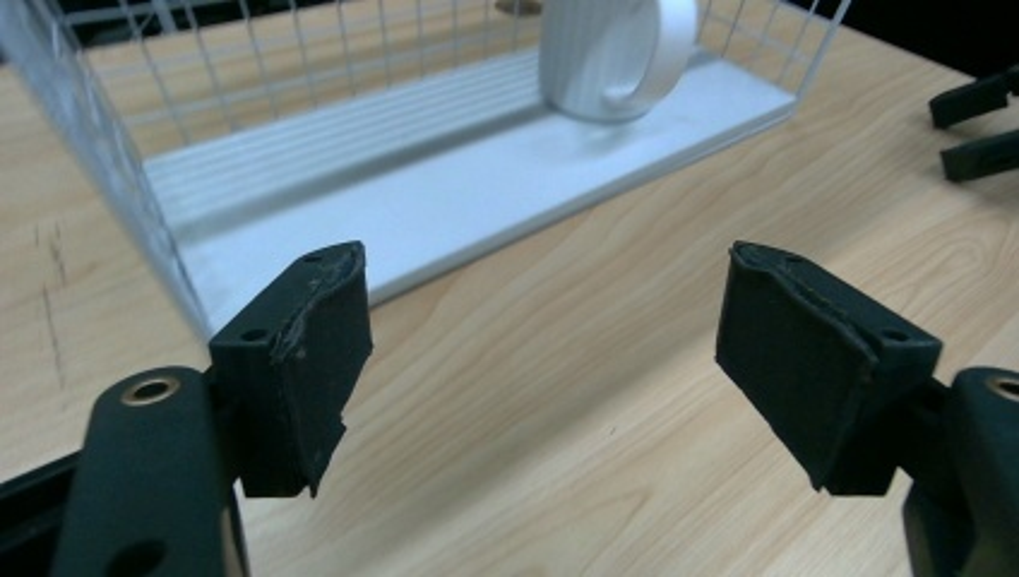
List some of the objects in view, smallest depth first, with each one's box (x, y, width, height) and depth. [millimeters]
- white mug: [538, 0, 159, 123]; 291 mm
- white wire dish rack: [0, 0, 848, 334]; 296 mm

